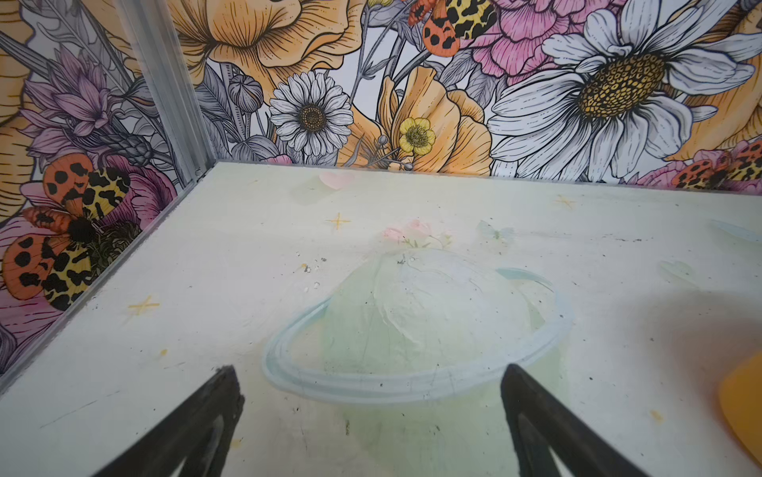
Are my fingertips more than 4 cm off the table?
Yes
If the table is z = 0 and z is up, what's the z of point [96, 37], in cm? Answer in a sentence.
It's 15.9 cm up.
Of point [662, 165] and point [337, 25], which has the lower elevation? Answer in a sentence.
Point [662, 165] is lower.
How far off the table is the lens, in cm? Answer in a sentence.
The camera is at 20.6 cm.
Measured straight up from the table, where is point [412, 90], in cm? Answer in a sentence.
Its height is 10.6 cm.
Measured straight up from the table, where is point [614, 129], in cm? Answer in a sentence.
It's 7.1 cm up.
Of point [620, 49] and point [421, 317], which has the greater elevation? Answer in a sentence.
It's point [620, 49].
